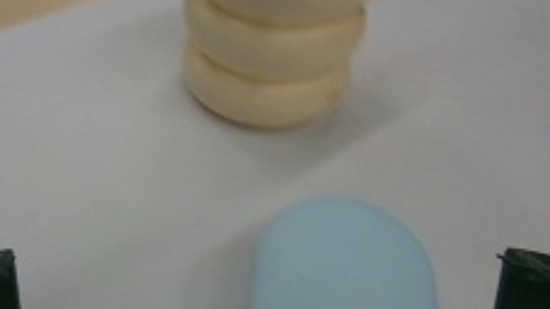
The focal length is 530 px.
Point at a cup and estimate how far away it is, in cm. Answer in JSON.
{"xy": [273, 42], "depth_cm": 26.4}
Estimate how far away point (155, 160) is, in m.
0.290
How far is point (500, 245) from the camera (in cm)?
27.3
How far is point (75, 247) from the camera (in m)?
0.249
